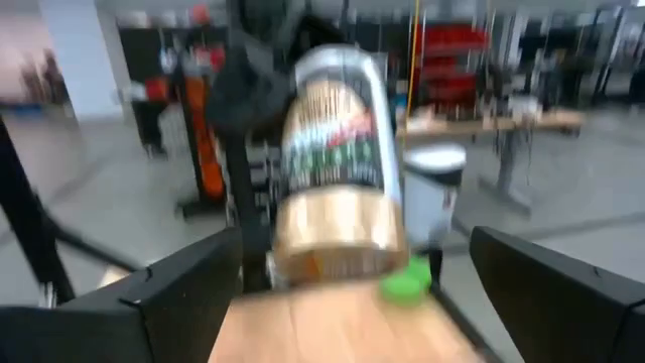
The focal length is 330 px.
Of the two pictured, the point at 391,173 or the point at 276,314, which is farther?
the point at 276,314

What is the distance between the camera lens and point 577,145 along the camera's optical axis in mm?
4301

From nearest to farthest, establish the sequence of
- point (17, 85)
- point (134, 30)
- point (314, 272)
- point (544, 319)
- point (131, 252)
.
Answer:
point (544, 319) < point (314, 272) < point (131, 252) < point (134, 30) < point (17, 85)

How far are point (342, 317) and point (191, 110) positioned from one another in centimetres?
231.5

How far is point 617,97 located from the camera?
5262 millimetres

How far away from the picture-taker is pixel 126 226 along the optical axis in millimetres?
2628

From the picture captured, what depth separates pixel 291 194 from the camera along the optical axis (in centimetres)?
15.4

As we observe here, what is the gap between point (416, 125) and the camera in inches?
95.83

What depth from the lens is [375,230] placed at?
14.0cm

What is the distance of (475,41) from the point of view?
4014 mm

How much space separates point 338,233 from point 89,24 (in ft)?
18.395

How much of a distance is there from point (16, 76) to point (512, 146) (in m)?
6.098

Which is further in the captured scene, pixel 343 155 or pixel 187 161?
pixel 187 161

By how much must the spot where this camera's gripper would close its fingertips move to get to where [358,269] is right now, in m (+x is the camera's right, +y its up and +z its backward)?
(0.005, -0.020, -0.038)

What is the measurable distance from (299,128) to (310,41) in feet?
0.445

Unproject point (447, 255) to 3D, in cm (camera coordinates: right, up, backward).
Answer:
(85.1, -49.1, -222.3)

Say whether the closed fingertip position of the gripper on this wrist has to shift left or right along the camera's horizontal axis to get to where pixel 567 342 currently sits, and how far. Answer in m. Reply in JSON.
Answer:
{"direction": "right", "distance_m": 0.042}

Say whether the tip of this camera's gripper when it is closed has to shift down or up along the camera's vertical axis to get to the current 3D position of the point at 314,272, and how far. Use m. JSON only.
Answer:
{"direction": "down", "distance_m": 0.021}

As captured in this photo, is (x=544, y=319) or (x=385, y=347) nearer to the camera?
(x=544, y=319)

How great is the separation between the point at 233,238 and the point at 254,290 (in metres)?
0.663

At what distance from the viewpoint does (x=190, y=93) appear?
247.9 cm

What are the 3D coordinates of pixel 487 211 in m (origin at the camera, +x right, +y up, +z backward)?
(1.415, -0.237, -2.805)

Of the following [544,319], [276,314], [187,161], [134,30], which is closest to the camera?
[544,319]

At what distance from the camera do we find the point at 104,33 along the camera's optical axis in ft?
14.220

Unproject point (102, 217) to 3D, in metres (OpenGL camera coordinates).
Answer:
(-1.894, -0.286, -2.761)

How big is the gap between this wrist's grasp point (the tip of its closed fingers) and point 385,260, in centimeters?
4.2

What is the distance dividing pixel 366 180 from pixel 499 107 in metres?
2.897
